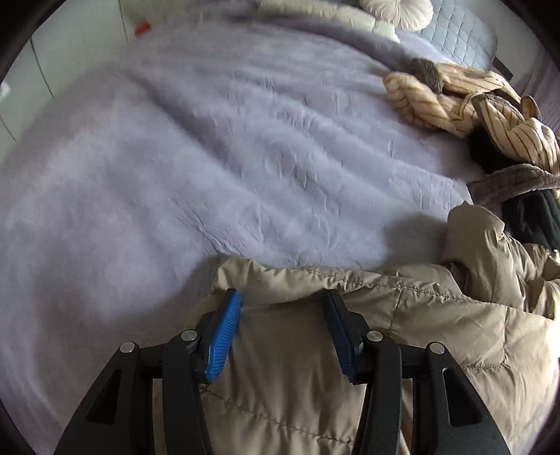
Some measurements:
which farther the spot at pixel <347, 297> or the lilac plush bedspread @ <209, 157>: the lilac plush bedspread @ <209, 157>
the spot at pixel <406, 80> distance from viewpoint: 20 cm
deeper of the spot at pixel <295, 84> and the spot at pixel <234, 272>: the spot at pixel <295, 84>
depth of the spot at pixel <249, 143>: 20 cm
